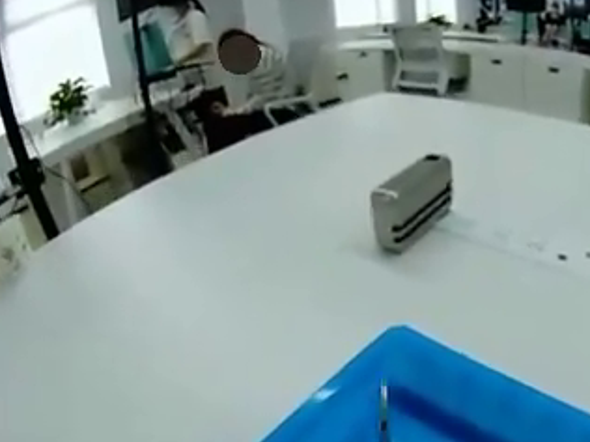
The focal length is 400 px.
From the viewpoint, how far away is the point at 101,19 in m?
3.466

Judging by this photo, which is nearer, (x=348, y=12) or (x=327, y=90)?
(x=327, y=90)

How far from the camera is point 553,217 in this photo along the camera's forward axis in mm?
389

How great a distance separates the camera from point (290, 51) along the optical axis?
2256mm

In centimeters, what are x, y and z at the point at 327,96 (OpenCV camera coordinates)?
(26.8, -116.8, 356.4)

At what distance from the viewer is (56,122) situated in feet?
8.557

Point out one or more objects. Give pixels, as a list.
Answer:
- tweezers [385,426]

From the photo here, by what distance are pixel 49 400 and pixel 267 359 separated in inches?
8.68

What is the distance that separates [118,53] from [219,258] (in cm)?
422.7

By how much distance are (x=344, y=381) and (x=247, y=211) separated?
352mm

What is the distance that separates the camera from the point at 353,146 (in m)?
0.692

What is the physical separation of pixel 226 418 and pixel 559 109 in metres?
2.485

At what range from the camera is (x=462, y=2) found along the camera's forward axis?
5587mm

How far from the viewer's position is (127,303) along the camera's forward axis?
39.9 centimetres

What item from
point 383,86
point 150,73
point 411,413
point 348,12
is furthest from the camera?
point 348,12

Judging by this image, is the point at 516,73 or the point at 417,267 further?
the point at 516,73

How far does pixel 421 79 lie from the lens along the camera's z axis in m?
2.633

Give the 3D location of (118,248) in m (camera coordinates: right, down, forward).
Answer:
(-0.248, 0.032, 0.515)
